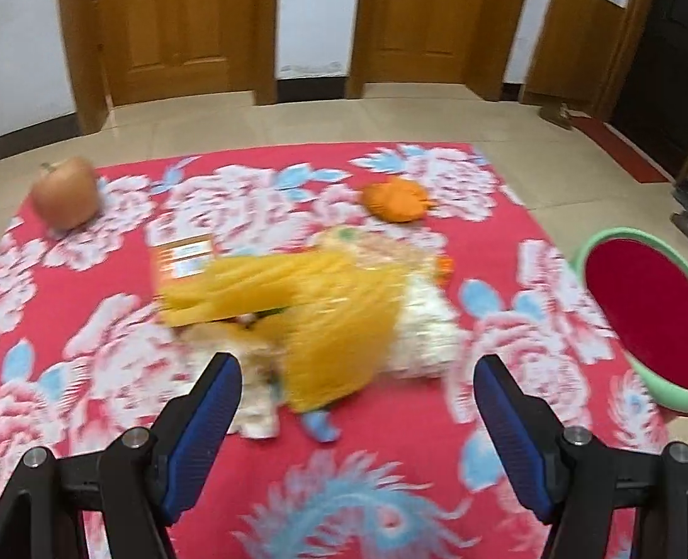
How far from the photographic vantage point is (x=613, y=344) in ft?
0.852

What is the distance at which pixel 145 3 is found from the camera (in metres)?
1.303

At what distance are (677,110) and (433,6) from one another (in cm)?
173.0

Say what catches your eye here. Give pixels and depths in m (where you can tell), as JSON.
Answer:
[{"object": "yellow foam net", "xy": [316, 319]}, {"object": "orange snack packet", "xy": [184, 260], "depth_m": 0.219}, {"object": "orange peel", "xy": [398, 199], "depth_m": 0.325}, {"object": "round brownish fruit", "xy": [65, 199], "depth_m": 0.267}, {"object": "red floral cloth", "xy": [70, 381], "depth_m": 0.206}]

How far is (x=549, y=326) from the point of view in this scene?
0.888 ft

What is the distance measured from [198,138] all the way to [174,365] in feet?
4.837

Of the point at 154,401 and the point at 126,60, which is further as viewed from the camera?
the point at 126,60

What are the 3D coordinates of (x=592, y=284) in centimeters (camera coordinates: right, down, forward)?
(30.6, 1.0, 40.8)

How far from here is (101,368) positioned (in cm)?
21.7

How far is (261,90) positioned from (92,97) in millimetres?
846

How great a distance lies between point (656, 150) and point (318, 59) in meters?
2.266

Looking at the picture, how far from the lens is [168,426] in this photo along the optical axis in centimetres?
7.9

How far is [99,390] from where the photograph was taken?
0.207 metres

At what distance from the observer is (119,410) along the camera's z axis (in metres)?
0.201

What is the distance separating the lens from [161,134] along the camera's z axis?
1.472 m

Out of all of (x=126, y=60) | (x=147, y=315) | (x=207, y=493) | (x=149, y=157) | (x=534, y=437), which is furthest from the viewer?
(x=126, y=60)

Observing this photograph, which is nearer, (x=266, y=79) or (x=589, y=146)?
(x=266, y=79)

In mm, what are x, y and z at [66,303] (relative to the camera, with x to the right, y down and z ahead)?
(-218, 22, 247)
